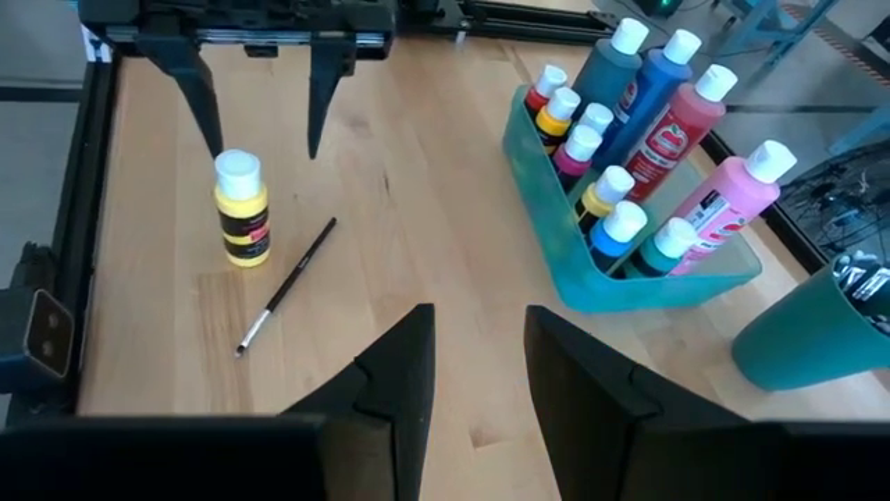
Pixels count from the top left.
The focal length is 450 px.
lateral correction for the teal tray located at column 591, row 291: Right
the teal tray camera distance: 38.3 centimetres
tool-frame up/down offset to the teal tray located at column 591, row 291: Down: 11.4 centimetres
